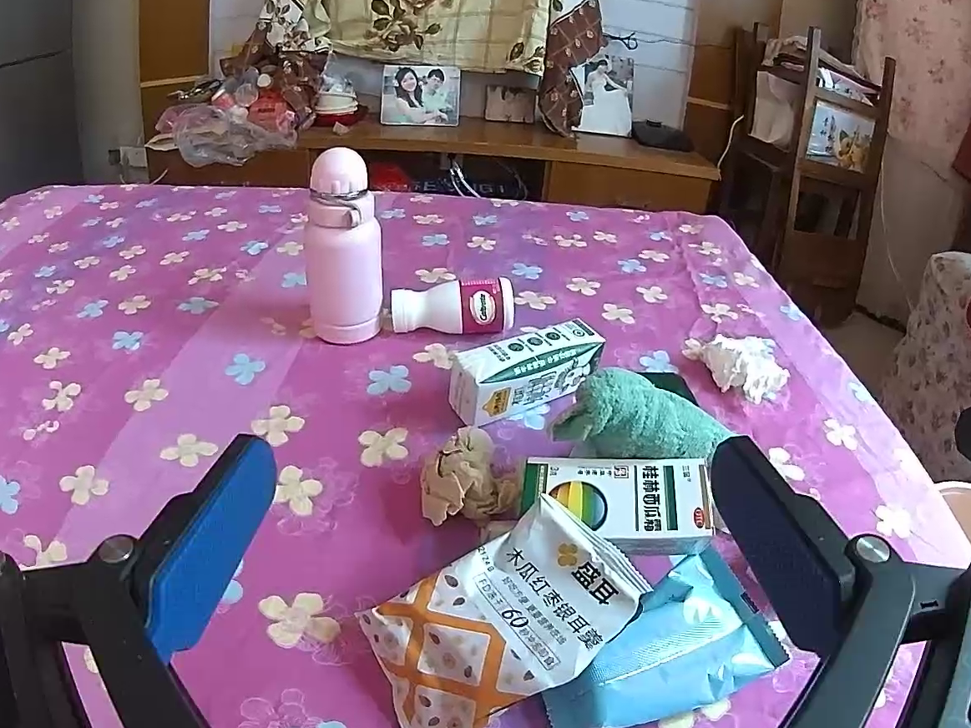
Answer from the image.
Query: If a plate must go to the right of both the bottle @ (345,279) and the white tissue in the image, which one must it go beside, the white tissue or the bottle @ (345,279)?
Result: the white tissue
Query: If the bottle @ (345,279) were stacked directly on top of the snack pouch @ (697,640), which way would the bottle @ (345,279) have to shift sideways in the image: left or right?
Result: right
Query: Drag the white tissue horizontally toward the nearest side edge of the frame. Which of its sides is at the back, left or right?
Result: left
